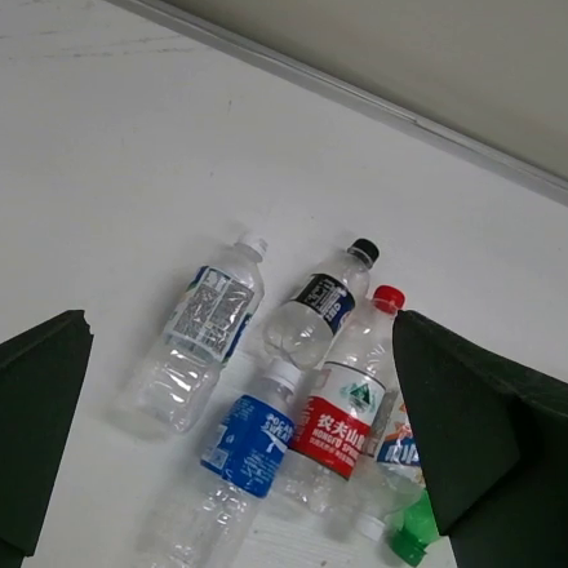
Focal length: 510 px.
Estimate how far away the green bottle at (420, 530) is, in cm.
45.6
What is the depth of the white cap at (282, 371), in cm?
46.5
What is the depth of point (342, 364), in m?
0.470
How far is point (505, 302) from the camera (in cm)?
59.5
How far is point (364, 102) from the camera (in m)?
0.639
